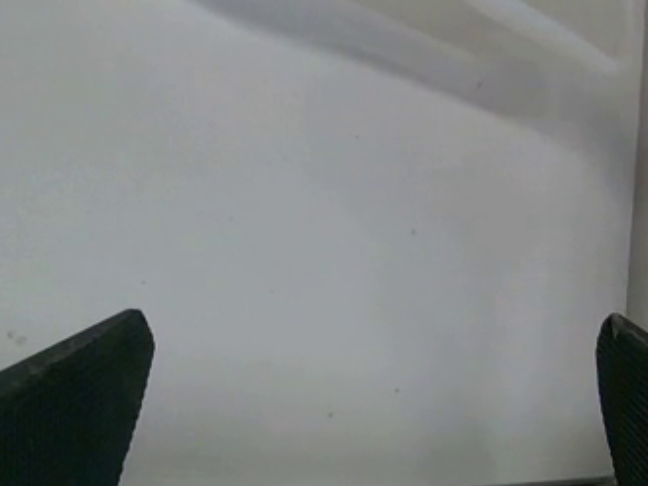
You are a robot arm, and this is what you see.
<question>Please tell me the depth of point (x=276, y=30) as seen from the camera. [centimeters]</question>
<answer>It's 48.8 cm away.</answer>
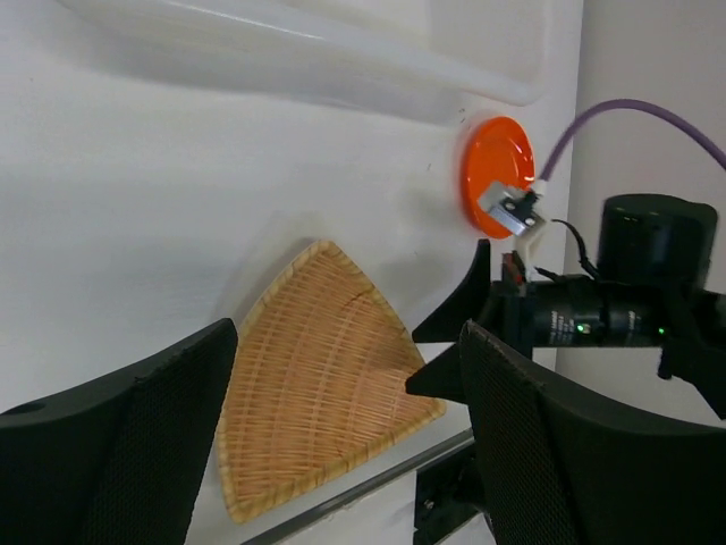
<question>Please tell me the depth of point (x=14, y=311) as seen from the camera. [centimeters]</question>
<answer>It's 26.3 cm away.</answer>
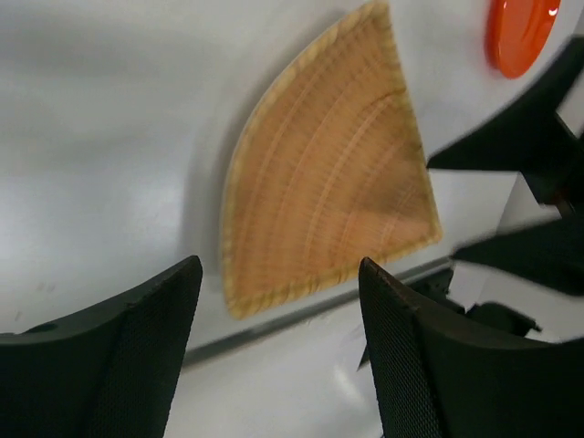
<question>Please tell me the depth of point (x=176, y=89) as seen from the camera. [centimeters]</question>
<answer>It's 20.4 cm away.</answer>
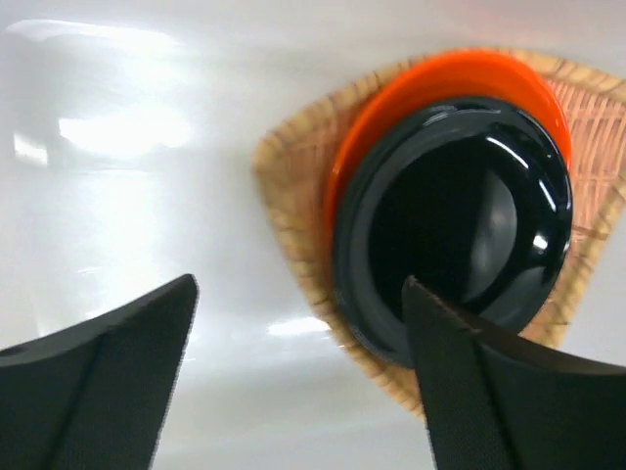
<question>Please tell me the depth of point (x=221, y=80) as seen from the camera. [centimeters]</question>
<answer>It's 19.3 cm away.</answer>
